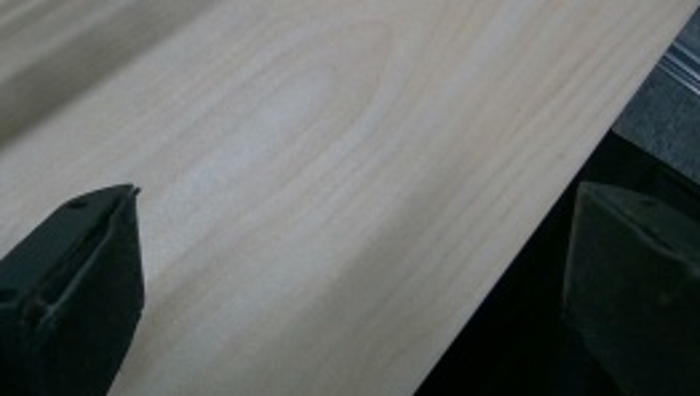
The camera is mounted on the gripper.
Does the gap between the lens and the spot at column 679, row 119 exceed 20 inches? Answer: yep
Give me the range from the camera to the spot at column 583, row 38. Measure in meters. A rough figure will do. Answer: The z-distance from the camera to the spot at column 583, row 38 is 0.17 meters.
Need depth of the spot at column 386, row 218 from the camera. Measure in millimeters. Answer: The range from the camera to the spot at column 386, row 218 is 130 millimeters.
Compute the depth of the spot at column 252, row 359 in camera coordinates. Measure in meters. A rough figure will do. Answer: The distance from the camera to the spot at column 252, row 359 is 0.11 meters.
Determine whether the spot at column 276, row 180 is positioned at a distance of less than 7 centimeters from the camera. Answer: nope
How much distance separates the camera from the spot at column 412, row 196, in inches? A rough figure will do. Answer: The camera is separated from the spot at column 412, row 196 by 5 inches.
